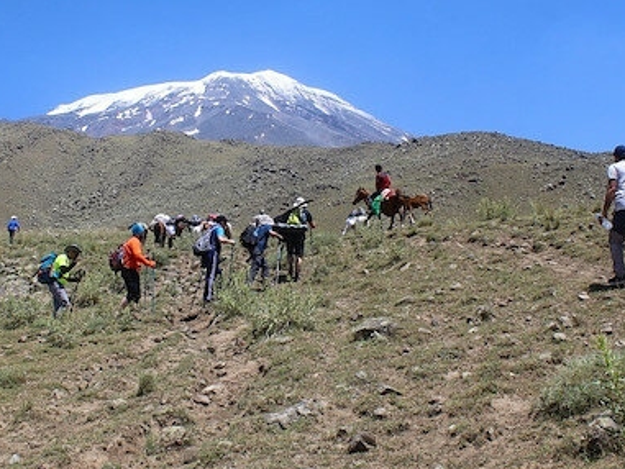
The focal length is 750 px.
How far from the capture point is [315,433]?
22.1ft

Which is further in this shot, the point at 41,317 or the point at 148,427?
the point at 41,317

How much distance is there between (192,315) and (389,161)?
191ft

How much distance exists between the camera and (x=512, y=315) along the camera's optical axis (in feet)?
30.4

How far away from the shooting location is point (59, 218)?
252 feet

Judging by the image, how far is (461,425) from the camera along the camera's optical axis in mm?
6277

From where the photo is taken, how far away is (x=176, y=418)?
7.61 meters

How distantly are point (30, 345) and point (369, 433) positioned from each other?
7.60m

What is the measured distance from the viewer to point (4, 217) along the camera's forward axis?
2976 inches

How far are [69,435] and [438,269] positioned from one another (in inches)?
278

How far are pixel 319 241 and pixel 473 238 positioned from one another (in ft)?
16.1

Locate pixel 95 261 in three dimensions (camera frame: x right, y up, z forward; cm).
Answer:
(-592, -74, 2022)

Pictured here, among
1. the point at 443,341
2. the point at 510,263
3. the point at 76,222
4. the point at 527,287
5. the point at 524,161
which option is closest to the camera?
the point at 443,341

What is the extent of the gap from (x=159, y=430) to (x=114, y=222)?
2538 inches

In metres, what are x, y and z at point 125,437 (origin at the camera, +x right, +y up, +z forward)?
(-1.83, -1.98, 7.25)

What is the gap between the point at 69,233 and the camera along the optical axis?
100 ft

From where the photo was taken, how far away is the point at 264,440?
6711 mm

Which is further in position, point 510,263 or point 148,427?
point 510,263

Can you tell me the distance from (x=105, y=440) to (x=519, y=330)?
463 cm

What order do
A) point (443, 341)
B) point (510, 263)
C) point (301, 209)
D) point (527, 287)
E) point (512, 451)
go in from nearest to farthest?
1. point (512, 451)
2. point (443, 341)
3. point (527, 287)
4. point (510, 263)
5. point (301, 209)

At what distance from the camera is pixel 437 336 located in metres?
8.94

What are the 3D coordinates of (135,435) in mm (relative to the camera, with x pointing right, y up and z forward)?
(-1748, -1984, 7317)

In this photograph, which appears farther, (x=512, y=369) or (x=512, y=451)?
(x=512, y=369)
